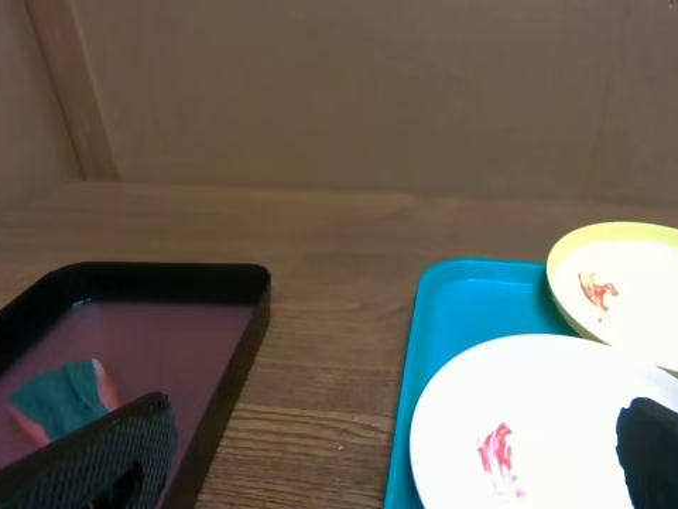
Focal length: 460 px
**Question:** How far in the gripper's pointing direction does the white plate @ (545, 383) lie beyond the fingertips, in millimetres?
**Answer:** about 174 mm

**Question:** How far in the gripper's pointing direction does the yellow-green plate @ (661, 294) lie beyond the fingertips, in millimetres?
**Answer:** about 271 mm

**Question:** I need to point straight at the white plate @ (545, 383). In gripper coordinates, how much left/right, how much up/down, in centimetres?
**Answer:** right 10.2 cm and down 14.5 cm

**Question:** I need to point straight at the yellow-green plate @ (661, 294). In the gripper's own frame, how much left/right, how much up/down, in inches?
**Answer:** right 9.0 in and down 5.2 in

